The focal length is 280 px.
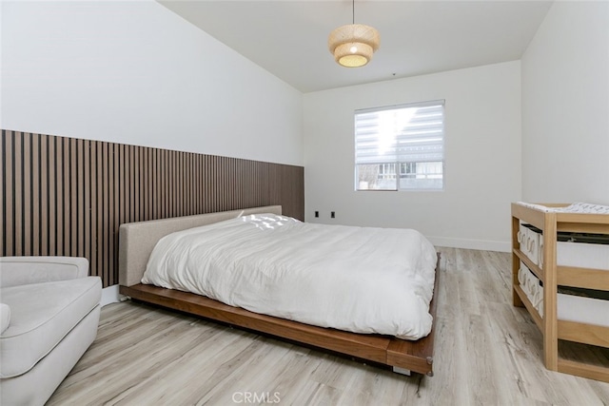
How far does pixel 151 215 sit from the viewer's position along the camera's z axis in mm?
2725

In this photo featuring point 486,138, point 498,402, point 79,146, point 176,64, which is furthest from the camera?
point 486,138

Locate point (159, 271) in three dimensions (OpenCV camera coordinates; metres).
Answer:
(-1.18, 0.55, 2.27)

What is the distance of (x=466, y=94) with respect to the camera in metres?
4.39

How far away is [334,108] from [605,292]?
15.1ft

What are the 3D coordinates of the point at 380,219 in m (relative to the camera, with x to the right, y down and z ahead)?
(1.37, 0.29, 5.06)

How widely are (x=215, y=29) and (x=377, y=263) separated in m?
3.20

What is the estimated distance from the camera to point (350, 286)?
159cm

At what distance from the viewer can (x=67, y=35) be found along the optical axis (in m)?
2.11

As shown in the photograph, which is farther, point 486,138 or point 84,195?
point 486,138

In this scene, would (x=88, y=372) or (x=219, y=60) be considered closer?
(x=88, y=372)

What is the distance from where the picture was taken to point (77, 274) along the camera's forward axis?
1683 mm

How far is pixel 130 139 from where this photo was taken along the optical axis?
255 centimetres

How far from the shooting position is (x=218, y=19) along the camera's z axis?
3.07 m

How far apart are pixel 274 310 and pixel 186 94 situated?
2.54 meters

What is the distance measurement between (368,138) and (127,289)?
4299 millimetres

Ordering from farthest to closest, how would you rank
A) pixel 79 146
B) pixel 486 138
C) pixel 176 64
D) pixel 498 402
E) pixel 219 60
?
pixel 486 138 > pixel 219 60 > pixel 176 64 > pixel 79 146 > pixel 498 402

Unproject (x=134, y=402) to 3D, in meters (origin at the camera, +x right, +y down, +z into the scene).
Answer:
(-0.80, 0.94, 1.32)

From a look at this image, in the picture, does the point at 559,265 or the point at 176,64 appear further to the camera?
the point at 176,64

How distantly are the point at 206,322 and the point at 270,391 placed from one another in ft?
3.00

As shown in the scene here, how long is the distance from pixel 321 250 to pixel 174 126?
207 centimetres

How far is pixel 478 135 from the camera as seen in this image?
4352 mm

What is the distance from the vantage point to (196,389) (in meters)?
1.41
